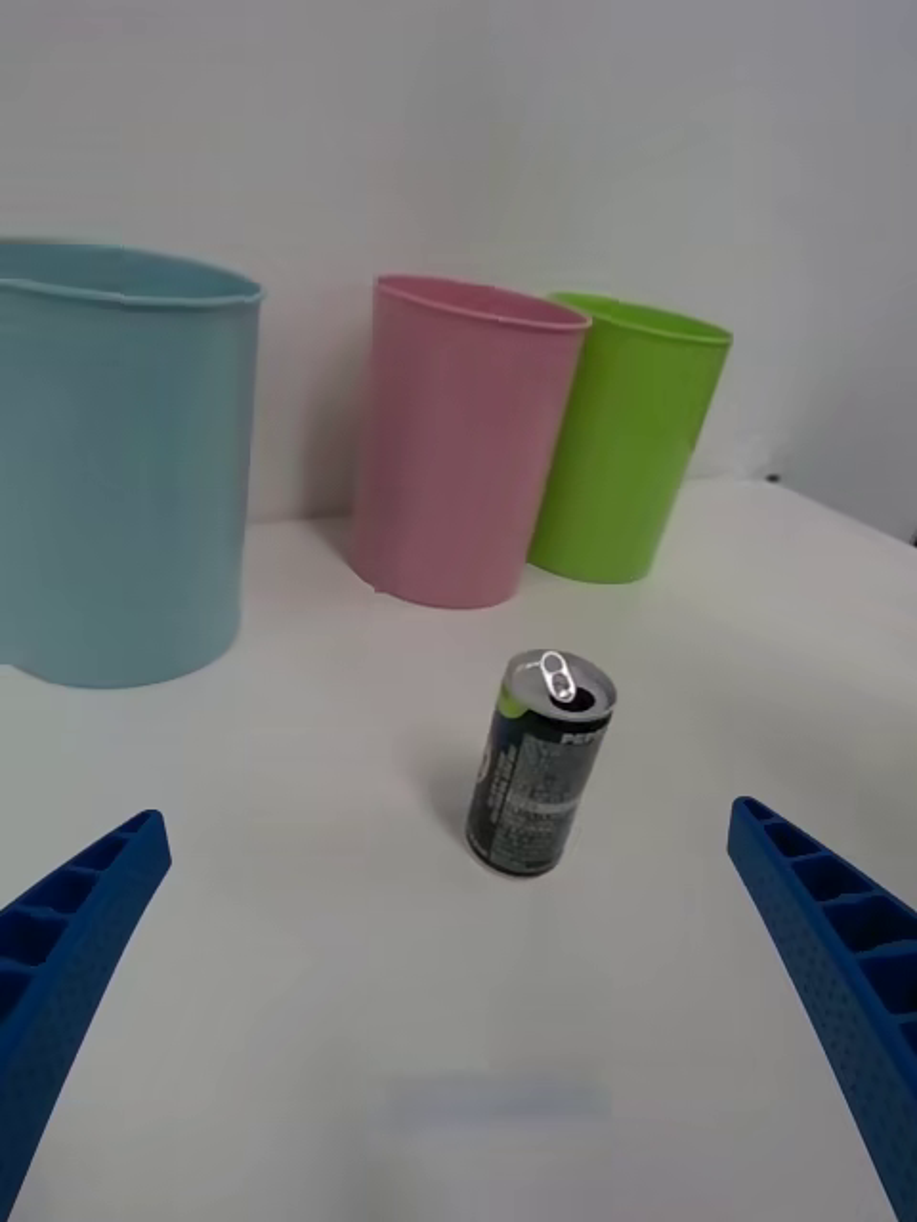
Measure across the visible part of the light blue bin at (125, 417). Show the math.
True size ≈ 26.7 cm
Opposite edges: (130, 251), (130, 684)
Size in the image = 684 - 251 = 433 px
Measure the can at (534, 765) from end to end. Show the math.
True size ≈ 11.2 cm
Opposite edges: (500, 869), (571, 655)
Size in the image = √((571 - 500)² + (869 - 655)²) = 225 px
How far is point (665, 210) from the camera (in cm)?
71.2
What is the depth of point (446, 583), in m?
0.580
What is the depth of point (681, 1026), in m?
0.317
